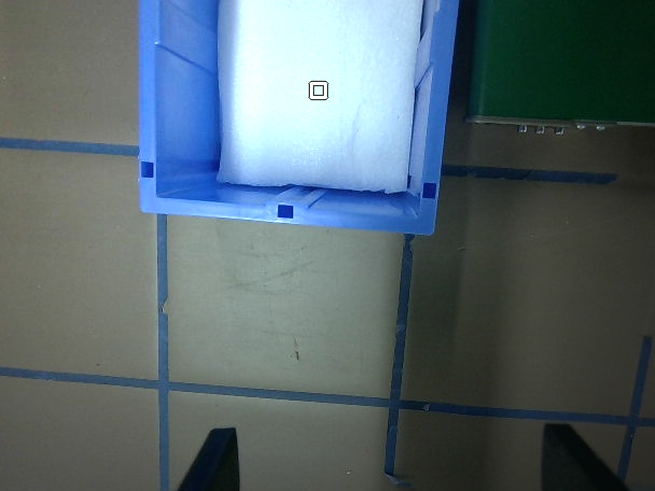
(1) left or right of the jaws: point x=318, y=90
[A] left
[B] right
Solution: A
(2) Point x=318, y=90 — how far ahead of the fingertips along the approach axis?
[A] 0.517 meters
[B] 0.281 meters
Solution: B
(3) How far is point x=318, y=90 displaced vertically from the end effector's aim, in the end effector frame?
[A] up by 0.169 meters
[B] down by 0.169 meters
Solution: A
